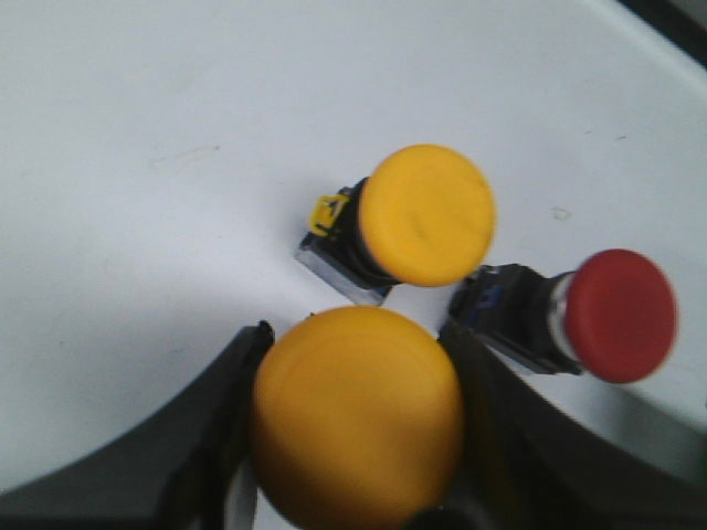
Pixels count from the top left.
If a cloth were dragged sideways across the view toward the left, which would be the final one it met, the red button located at (622, 308) or the yellow button located at (425, 210)?
the yellow button
Suppose something hits the yellow button located at (425, 210) on the side next to the red button located at (622, 308). Does the yellow button located at (425, 210) move right or left in the image?
left
With y measured upward from the image's bottom edge, is the y of the red button located at (622, 308) less than the y of the yellow button located at (425, 210)?
yes
